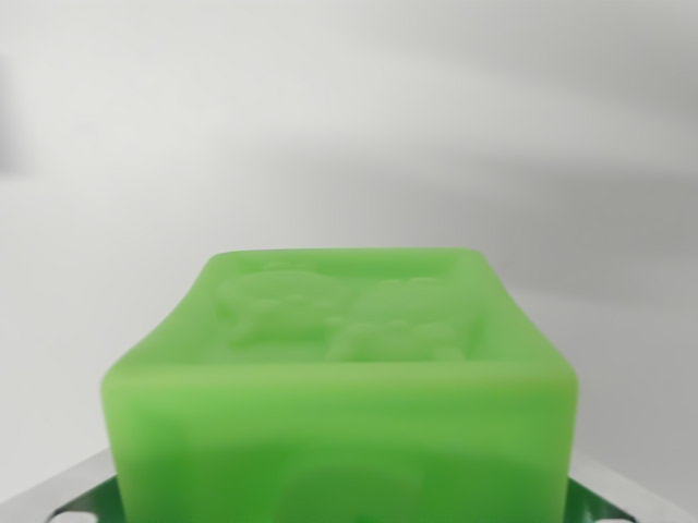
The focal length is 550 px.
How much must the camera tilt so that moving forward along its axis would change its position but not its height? 74 degrees
